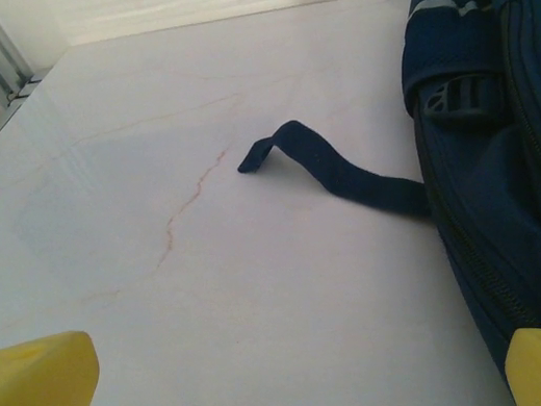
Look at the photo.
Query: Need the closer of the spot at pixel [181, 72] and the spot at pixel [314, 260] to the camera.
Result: the spot at pixel [314, 260]
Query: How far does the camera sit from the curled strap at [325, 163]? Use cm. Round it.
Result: Its depth is about 23 cm.
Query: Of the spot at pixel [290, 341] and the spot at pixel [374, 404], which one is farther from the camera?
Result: The farther one is the spot at pixel [290, 341].
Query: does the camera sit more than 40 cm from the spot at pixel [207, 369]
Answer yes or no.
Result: no
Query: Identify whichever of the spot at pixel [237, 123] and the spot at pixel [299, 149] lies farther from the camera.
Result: the spot at pixel [237, 123]
